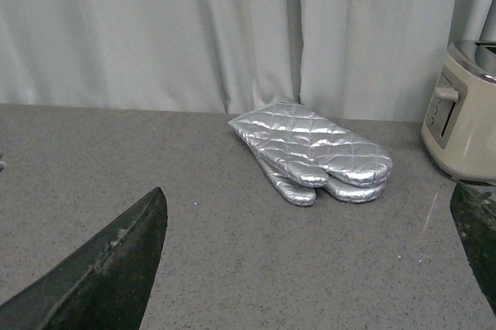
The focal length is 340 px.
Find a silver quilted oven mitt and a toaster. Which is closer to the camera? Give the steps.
Silver quilted oven mitt: at (299, 147), depth: about 56.0 cm
Toaster: at (484, 123), depth: about 47.5 cm
Comparison: 47.5 < 56.0
Answer: toaster
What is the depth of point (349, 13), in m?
0.593
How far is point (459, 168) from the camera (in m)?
0.524
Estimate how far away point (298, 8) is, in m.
0.599
